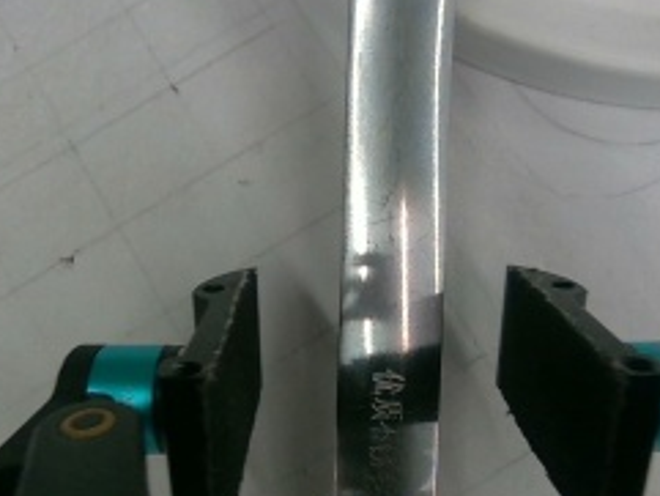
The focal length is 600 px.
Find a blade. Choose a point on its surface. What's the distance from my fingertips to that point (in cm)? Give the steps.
Where the fingertips would meet: at (367, 327), depth ≈ 11.2 cm
Blade: at (403, 17), depth ≈ 8.8 cm
Ahead = object depth - fingertip depth = 8.8 - 11.2 = -2.4 cm
Right of the fingertips ≈ 0.4 cm
Down from the fingertips ≈ -4.7 cm
Total distance = √(ahead² + right² + down²) = √((-2.4)² + 0.4² + (-4.7)²) = 5.3 cm
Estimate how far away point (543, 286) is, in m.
0.082
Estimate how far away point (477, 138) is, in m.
0.117
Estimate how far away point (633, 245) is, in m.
0.114
